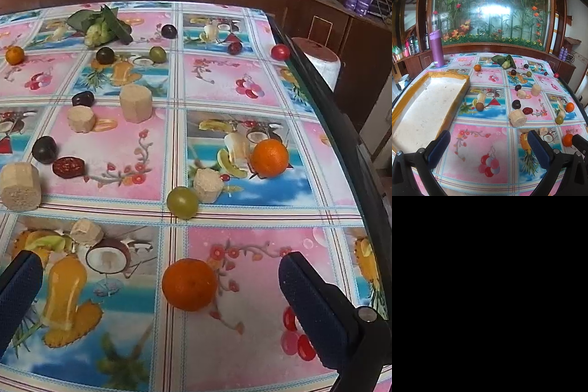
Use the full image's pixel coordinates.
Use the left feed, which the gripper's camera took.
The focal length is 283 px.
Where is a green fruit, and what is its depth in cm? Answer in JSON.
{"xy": [181, 202], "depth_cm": 21.4}
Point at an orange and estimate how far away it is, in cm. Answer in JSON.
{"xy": [189, 283], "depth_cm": 16.2}
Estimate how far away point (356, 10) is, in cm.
93.3
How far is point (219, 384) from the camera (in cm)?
13.8
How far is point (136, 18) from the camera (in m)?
0.487
